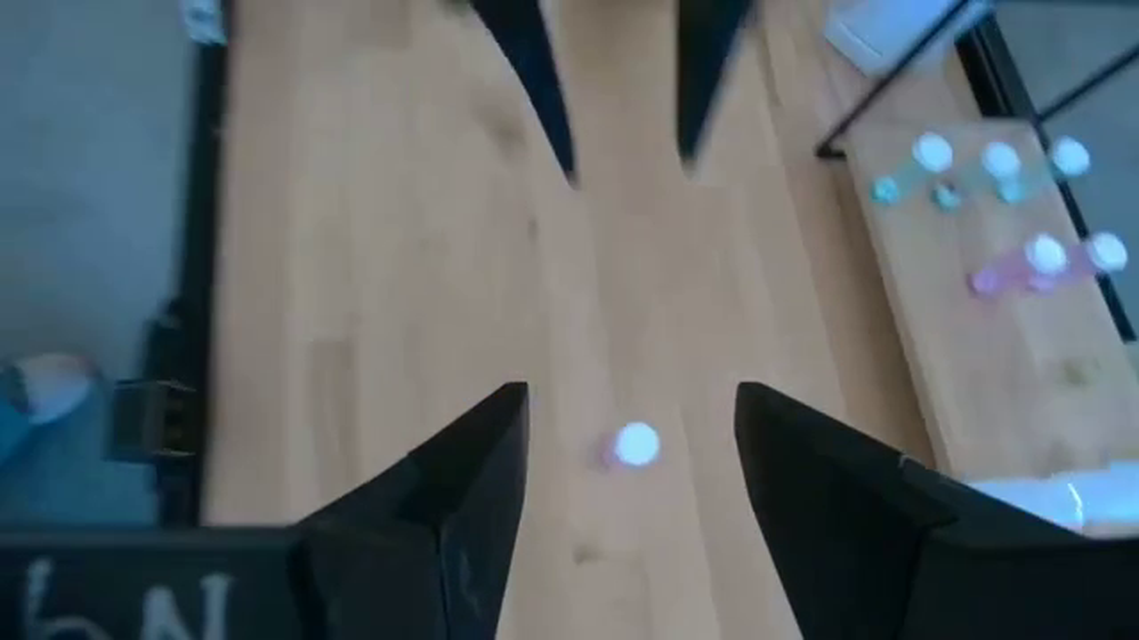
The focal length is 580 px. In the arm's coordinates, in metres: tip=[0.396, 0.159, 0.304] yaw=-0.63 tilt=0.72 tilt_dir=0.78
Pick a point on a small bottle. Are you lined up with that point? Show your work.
Small bottle: at (1025, 269)
Spot straight below the gripper: (518, 491)
Offset right in the picture ≈ 0.358 m
Offset up in the picture ≈ 0.154 m
Picture right, in the arm's axes = (cos(yaw), sin(yaw)) = (cos(-0.63), sin(-0.63)) = (0.808, -0.589)
Picture up, in the arm's axes = (-sin(yaw), cos(yaw)) = (0.589, 0.808)
Move = offset right × picture right + offset up × picture up = 0.358 × (0.808, -0.589) + 0.154 × (0.589, 0.808) = (0.380, -0.086) m
Goal = tip + move = (0.396, 0.159) + (0.380, -0.086) = (0.776, 0.073) m
Distance to move = √(0.380² + (-0.086)²) = 0.390 m
Lined up (within 0.02 m)? 0.390 ≥ 0.02, so no
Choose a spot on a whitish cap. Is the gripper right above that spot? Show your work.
Whitish cap: at (931, 148)
Spot straight below the gripper: (518, 491)
Offset right in the picture ≈ 0.293 m
Offset up in the picture ≈ 0.243 m
Picture right, in the arm's axes = (cos(yaw), sin(yaw)) = (cos(-0.63), sin(-0.63)) = (0.808, -0.589)
Picture up, in the arm's axes = (-sin(yaw), cos(yaw)) = (0.589, 0.808)
Move = offset right × picture right + offset up × picture up = 0.293 × (0.808, -0.589) + 0.243 × (0.589, 0.808) = (0.380, 0.024) m
Goal = tip + move = (0.396, 0.159) + (0.380, 0.024) = (0.776, 0.183) m
Distance to move = √(0.380² + 0.024²) = 0.381 m
Lined up (within 0.02 m)? 0.381 ≥ 0.02, so no
